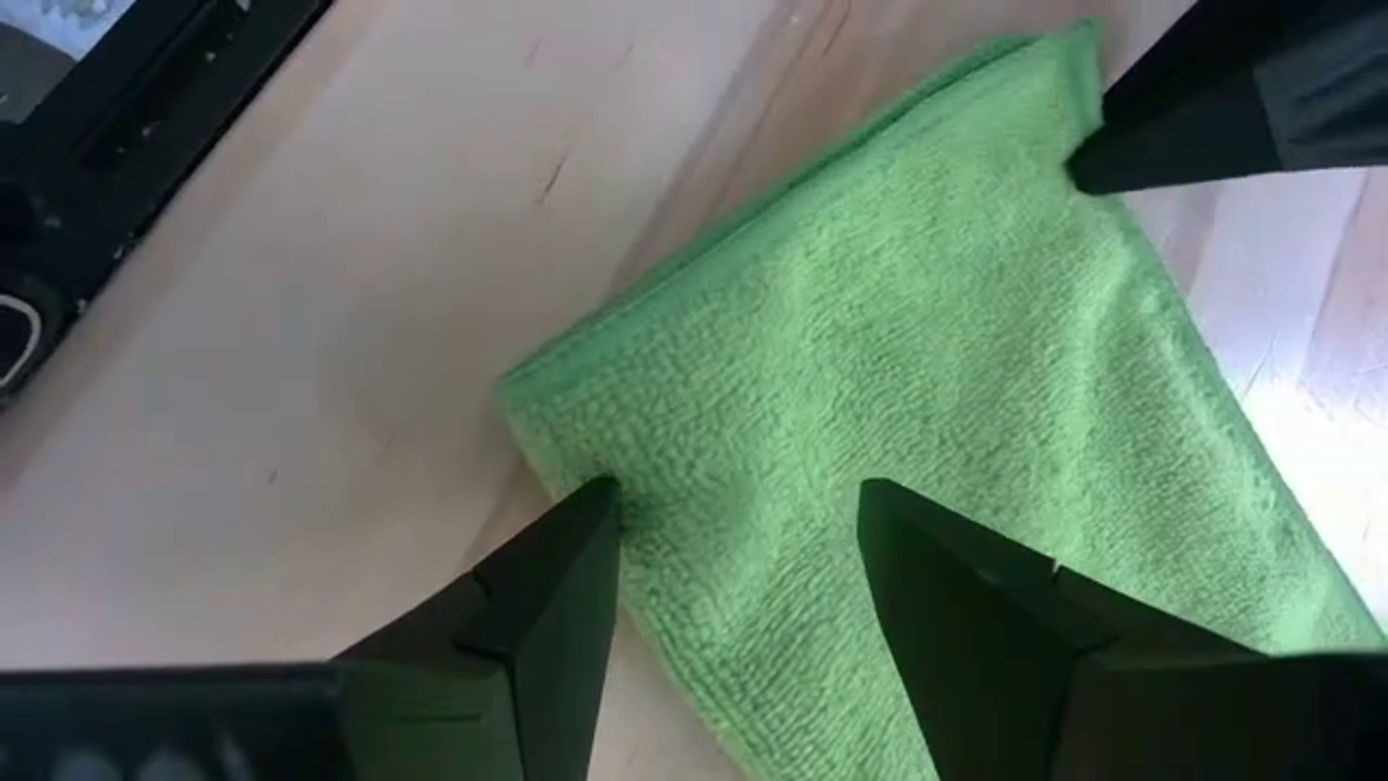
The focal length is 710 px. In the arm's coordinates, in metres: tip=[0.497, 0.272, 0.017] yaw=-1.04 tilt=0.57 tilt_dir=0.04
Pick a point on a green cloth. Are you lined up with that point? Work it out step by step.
Green cloth: at (922, 333)
Where the gripper would land: (735, 507)
Gap right in the image ~ 0.040 m
Gap up in the image ~ 0.033 m
Image right, in the arm's axes = (cos(yaw), sin(yaw)) = (cos(-1.04), sin(-1.04)) = (0.506, -0.862)
Image up, in the arm's axes = (-sin(yaw), cos(yaw)) = (0.862, 0.506)
Move = gap right * image right + gap up * image up = 0.040 * (0.506, -0.862) + 0.033 * (0.862, 0.506) = (0.049, -0.018) m
New position = tip + move = (0.497, 0.272) + (0.049, -0.018) = (0.546, 0.254) m
Distance to move = sqrt(0.049**2 + (-0.018)**2) = 0.052 m
Lined up (within 0.02 m)? 0.052 >= 0.02, so no
